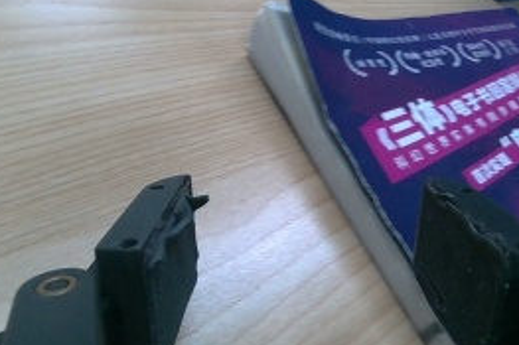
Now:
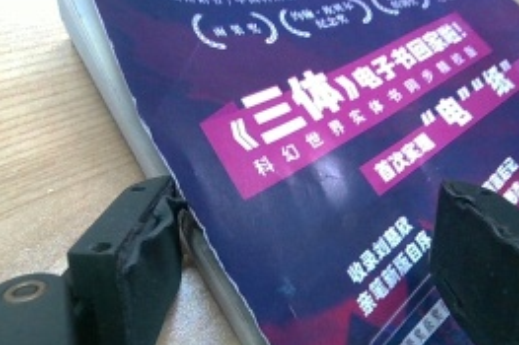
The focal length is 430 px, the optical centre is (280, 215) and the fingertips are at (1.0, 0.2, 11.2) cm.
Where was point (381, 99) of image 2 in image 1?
[472, 124]
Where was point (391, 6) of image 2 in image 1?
[473, 55]
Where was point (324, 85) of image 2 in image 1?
[432, 110]
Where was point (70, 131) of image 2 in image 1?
[256, 123]
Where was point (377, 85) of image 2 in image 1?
[468, 114]
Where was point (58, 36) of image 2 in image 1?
[239, 53]
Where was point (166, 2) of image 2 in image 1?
[328, 38]
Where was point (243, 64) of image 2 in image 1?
[378, 88]
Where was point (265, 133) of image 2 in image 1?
[399, 139]
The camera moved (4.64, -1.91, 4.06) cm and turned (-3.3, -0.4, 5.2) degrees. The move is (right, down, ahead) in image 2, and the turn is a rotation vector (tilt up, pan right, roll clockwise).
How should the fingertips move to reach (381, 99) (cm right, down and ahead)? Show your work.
Same point in image 1: (472, 124)
Lens distortion: small
Corrected for the turn = (472, 124) rotated by (3.3, 0.4, -5.2) degrees = (468, 80)
Shift in x = 468 − 381 = 87 px
Pixels from centre = 468 − 280 = 188 px
Depth = (focal length × move right − pixels from centre × move ahead) ÷ shift = (430 × 4.64 − 188 × 4.06) ÷ 87 = (1995.2 − 763.28) ÷ 87 = 1231.92 ÷ 87 = 14.2 cm
Right of the camera = (x − centre x) × depth ÷ focal length = (381 − 280) × 14.2 ÷ 430 = 3.3 cm
Down from the camera = (y − centre y) × depth ÷ focal length = (99 − 215) × 14.2 ÷ 430 = -3.8 cm
Offset = (right, down, depth) − fingertips = (3.3, -3.8, 14.2) − (1.0, 0.2, 11.2) = (2.3, -4.0, 3.0) cm
Between the fingers? no
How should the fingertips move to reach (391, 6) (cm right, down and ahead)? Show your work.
Same point in image 1: (473, 55)
Lens distortion: small
Corrected for the turn = (473, 55) rotated by (3.3, 0.4, -5.2) degrees = (465, 8)
Shift in x = 465 − 391 = 74 px
Pixels from centre = 465 − 280 = 185 px
Depth = (focal length × move right − pixels from centre × move ahead) ÷ shift = (430 × 4.64 − 185 × 4.06) ÷ 74 = (1995.2 − 751.1) ÷ 74 = 1244.1 ÷ 74 = 16.8 cm
Right of the camera = (x − centre x) × depth ÷ focal length = (391 − 280) × 16.8 ÷ 430 = 4.3 cm
Down from the camera = (y − centre y) × depth ÷ focal length = (6 − 215) × 16.8 ÷ 430 = -8.2 cm
Offset = (right, down, depth) − fingertips = (4.3, -8.2, 16.8) − (1.0, 0.2, 11.2) = (3.3, -8.4, 5.6) cm
Between the fingers? no
